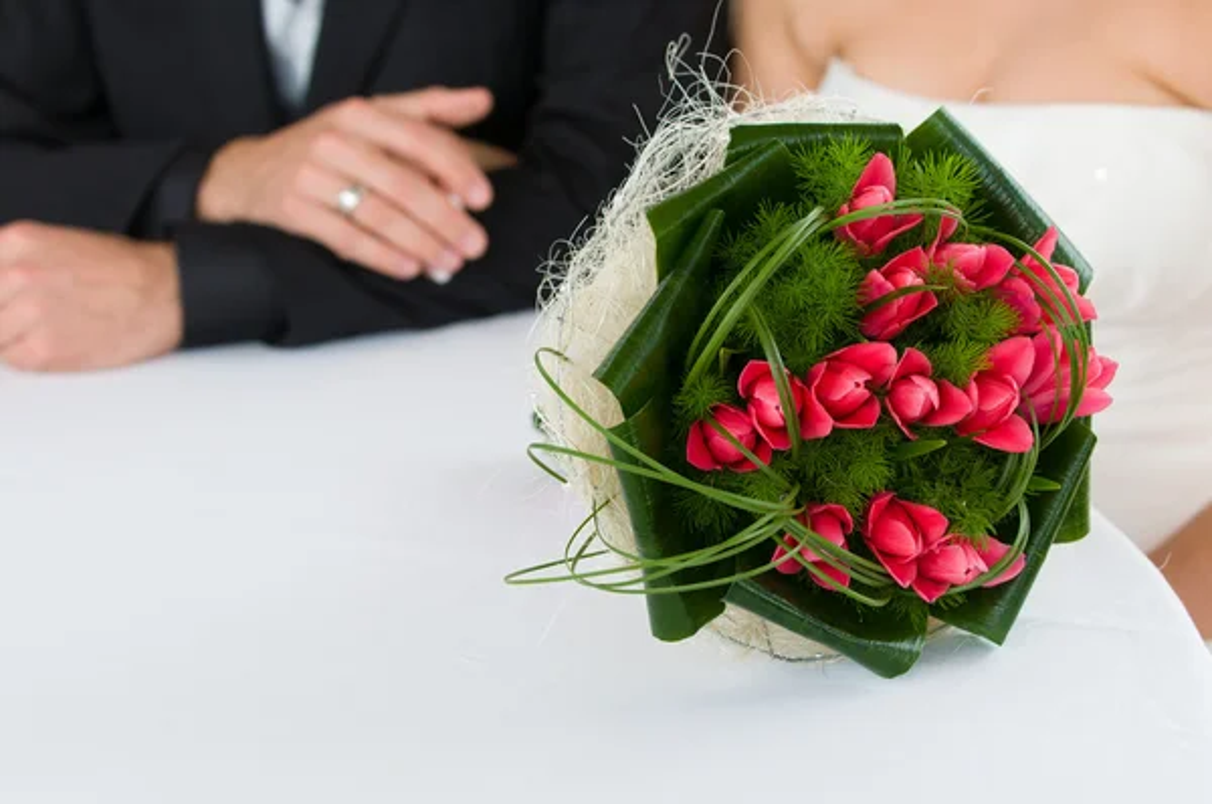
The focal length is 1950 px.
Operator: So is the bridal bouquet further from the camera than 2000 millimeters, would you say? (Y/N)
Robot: N
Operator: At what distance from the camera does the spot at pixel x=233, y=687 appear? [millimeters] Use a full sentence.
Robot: The spot at pixel x=233, y=687 lies at roughly 1059 millimeters from the camera.
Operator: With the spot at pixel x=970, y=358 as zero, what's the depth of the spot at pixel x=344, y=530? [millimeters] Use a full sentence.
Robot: The spot at pixel x=344, y=530 is farther from the camera than the spot at pixel x=970, y=358 by 247 millimeters.
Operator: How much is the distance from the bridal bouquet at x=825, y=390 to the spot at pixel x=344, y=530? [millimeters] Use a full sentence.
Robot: The spot at pixel x=344, y=530 lies at a distance from the bridal bouquet at x=825, y=390 of about 391 millimeters.
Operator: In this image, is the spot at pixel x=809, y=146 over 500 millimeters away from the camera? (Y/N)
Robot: Y
